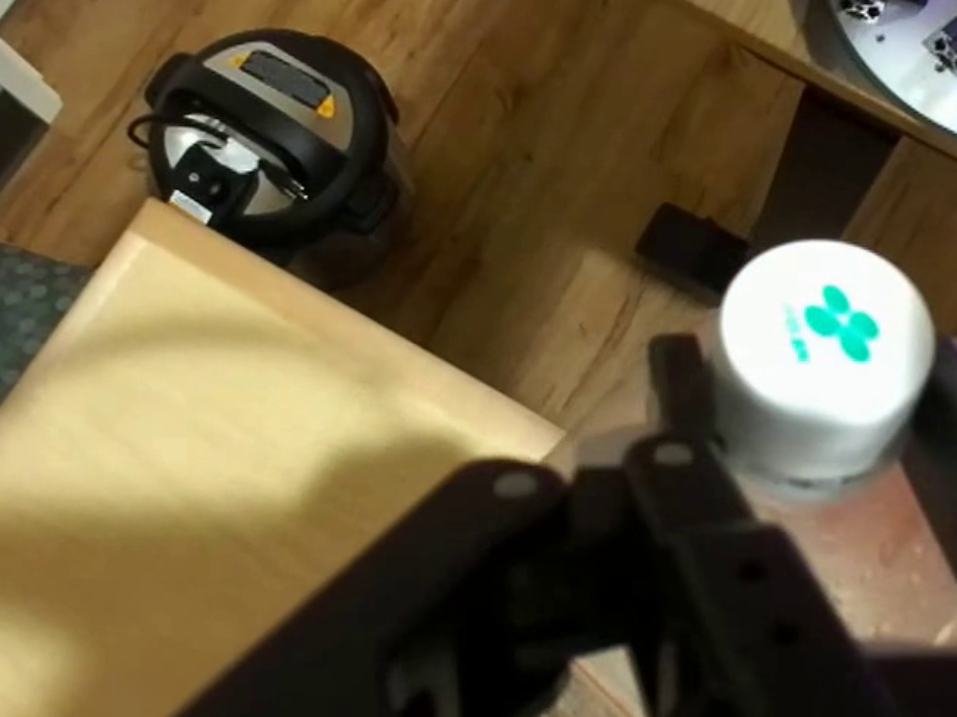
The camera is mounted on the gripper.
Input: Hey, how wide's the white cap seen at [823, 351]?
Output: 30 mm
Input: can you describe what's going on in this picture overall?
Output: a black gripper is holding a white, round-topped object with a green four-petal logo above a room with a wood-look floor. a pale wooden surface fills the lower left, and an appliance that looks like an electric pressure cooker sits on the floor near the top left. part of another wooden surface with a round, shiny item on it shows in the top right corner.
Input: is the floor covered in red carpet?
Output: no, it's wood-look flooring
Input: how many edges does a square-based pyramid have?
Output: eight edges
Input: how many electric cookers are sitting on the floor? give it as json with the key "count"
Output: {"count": 1}
